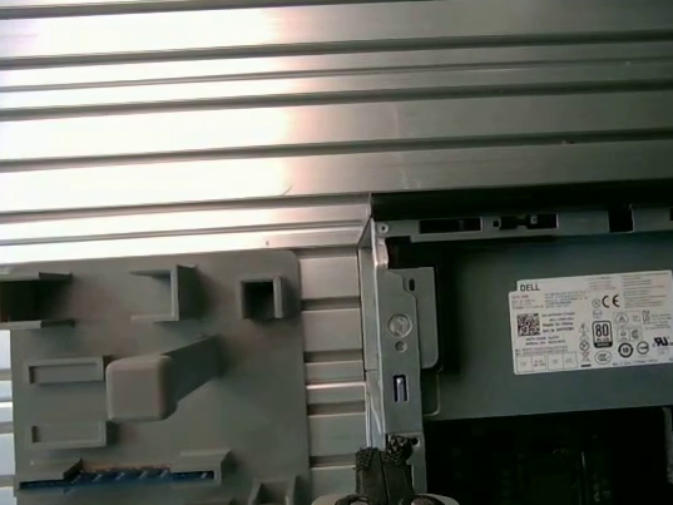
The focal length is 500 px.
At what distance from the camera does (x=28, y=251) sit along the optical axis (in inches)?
15.15

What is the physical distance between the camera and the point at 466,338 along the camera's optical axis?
21.9 cm

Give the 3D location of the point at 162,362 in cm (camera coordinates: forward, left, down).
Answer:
(23.8, 8.4, 5.3)

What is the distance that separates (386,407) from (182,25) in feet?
1.119

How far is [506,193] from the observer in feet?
0.698

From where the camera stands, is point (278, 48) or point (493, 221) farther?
point (278, 48)

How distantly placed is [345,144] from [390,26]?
101 mm

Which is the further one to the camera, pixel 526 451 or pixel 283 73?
pixel 283 73

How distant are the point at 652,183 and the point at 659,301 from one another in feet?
0.177

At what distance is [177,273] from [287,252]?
83 millimetres

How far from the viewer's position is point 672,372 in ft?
0.717

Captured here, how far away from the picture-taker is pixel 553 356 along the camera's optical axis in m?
0.219

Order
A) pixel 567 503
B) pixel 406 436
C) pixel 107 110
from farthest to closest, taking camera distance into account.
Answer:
1. pixel 107 110
2. pixel 567 503
3. pixel 406 436

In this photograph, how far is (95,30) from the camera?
0.399 m

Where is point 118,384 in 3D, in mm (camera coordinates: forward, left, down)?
(232, 103, 62)

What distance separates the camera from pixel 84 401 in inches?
14.45

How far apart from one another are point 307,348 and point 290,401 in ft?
0.135

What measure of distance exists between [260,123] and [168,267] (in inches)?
5.27

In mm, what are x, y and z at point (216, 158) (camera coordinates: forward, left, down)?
(390, 93, -72)

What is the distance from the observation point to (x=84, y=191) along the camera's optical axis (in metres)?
0.388

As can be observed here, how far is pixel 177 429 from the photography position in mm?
366

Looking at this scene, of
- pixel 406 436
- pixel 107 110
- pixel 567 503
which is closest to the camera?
pixel 406 436
